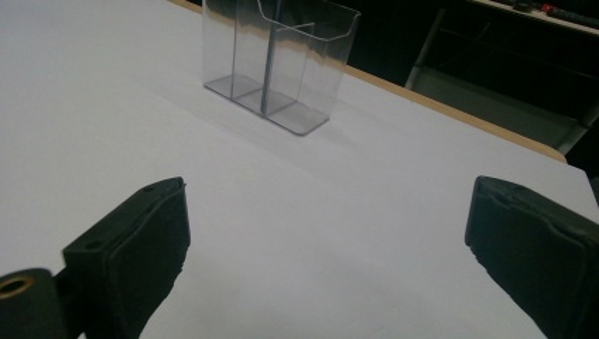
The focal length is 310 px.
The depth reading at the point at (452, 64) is 159.6 centimeters.
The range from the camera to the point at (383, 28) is 180.4 centimeters.
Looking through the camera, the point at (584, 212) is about 27.5 centimeters away.
